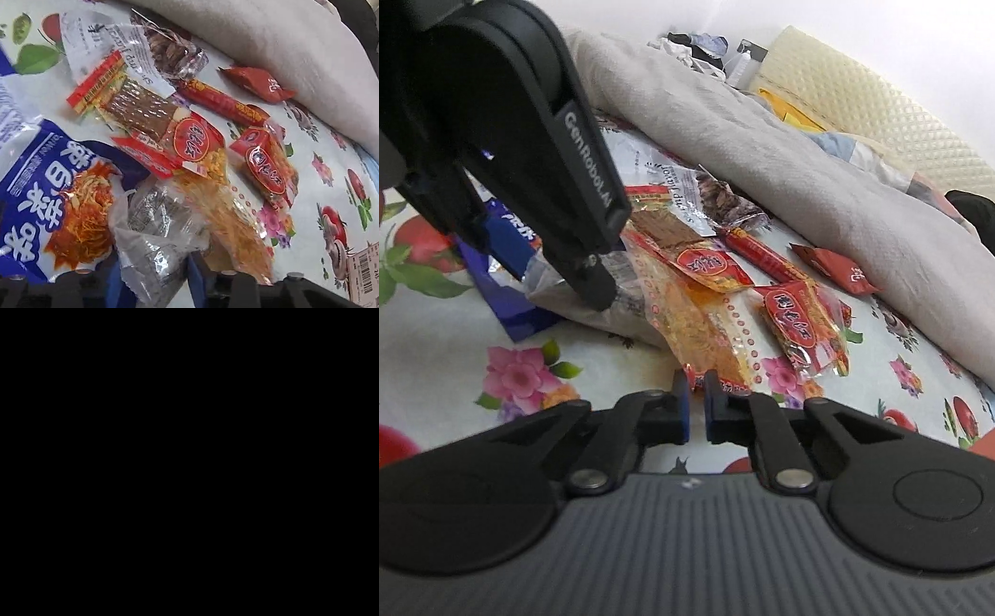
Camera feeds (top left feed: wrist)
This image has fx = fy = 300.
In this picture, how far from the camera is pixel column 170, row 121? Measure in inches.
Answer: 10.5 inches
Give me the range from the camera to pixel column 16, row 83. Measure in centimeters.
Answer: 16.5 centimeters
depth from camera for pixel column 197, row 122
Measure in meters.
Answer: 0.289 meters
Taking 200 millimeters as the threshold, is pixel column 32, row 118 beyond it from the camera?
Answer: no
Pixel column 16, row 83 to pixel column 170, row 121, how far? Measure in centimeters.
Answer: 13.7 centimeters
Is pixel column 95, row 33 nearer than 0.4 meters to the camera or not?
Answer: yes
